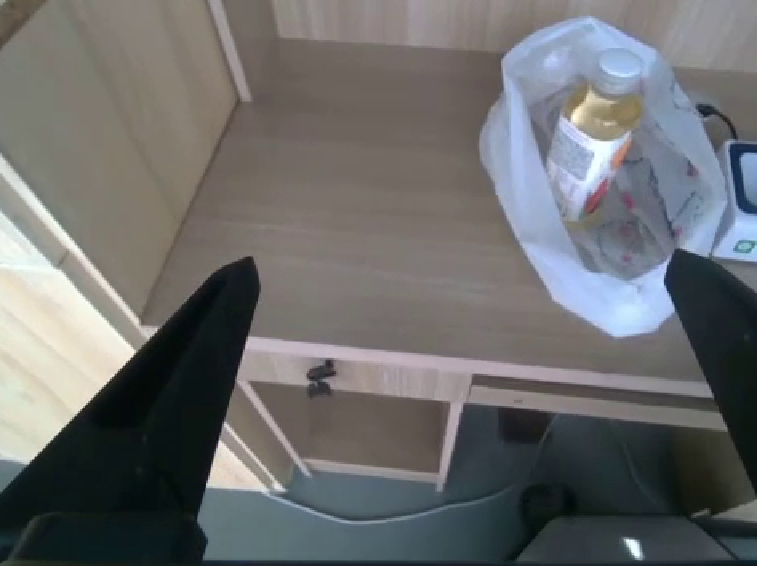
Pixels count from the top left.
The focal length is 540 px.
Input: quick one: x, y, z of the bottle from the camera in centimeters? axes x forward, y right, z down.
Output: (43.6, 16.2, -14.8)
